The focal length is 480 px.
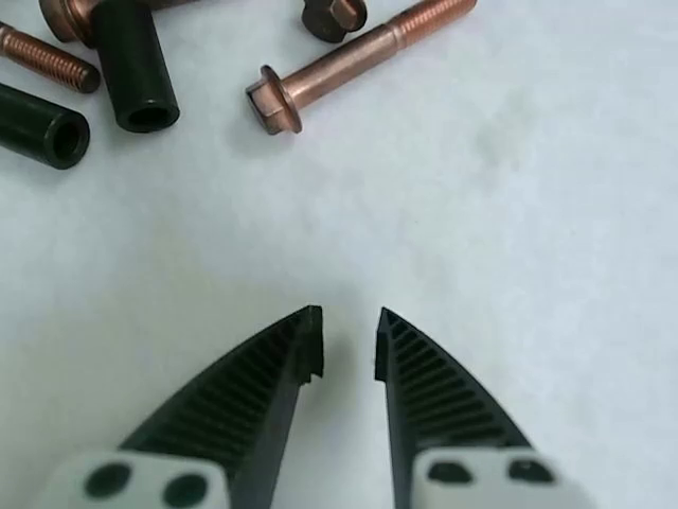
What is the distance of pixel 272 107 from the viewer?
13.1cm

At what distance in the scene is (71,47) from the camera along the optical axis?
0.496 ft

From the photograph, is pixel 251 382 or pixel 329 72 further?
pixel 329 72

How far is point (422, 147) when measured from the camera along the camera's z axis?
0.467ft

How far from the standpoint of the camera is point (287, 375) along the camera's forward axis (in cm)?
10.4

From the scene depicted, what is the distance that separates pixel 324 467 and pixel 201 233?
0.076 metres

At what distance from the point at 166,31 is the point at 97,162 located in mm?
46

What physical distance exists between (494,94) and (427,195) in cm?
3.7

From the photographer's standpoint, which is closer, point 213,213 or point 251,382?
point 251,382

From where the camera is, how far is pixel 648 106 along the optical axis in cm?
14.1

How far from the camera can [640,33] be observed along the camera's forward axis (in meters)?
0.143

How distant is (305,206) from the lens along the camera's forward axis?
142mm

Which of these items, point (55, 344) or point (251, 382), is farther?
point (55, 344)

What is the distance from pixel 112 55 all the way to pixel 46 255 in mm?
62

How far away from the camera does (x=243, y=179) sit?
0.472 ft

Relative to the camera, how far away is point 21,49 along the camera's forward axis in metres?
0.140

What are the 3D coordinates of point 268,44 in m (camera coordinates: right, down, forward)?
(-0.025, -0.065, 0.148)

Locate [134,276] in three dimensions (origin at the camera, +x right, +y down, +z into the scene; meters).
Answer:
(-0.064, 0.006, 0.142)

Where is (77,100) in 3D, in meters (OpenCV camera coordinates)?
(-0.084, -0.048, 0.149)

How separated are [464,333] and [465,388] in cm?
3.8
